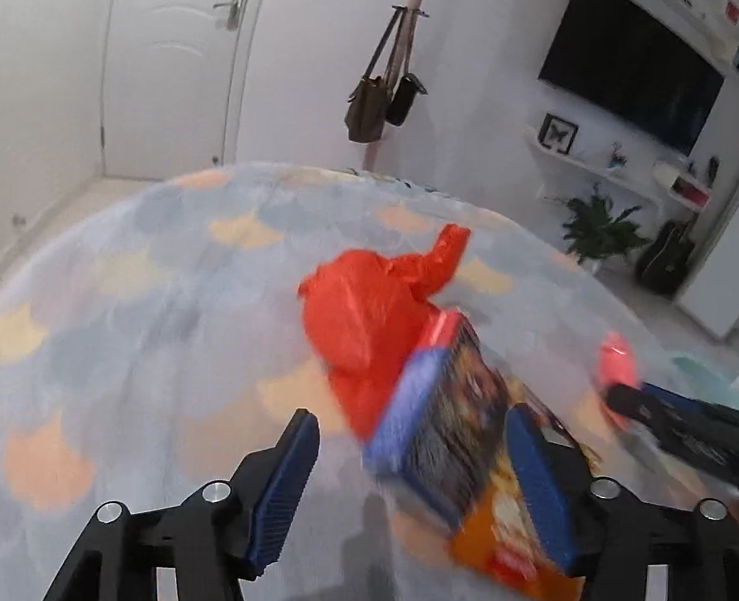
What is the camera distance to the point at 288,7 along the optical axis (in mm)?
1299

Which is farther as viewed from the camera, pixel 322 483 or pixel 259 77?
pixel 259 77

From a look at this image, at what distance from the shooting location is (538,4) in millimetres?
1216

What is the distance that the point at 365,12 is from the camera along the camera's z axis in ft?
4.296

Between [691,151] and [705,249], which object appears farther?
[705,249]

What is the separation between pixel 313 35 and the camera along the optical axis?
4.543ft

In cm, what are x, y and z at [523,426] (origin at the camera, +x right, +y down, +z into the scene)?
(4.3, 3.5, 9.9)

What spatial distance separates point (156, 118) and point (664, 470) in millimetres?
2195

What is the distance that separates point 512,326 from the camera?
28.2 centimetres

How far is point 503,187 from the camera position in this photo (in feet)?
6.003

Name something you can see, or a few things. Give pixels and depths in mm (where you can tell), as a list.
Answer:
- snack box (447, 443)
- red plastic bag (371, 317): 181 mm
- round tabletop (100, 304): 197 mm

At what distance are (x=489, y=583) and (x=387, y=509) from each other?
2.33 inches

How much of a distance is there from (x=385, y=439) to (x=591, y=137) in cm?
203.9

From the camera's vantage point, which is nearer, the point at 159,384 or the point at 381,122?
the point at 159,384

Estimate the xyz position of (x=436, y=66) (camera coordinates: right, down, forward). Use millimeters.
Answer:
(264, -1034, 1470)

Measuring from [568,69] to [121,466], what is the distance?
1927mm

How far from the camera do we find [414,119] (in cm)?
163.8

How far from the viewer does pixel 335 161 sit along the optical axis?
1.774 m
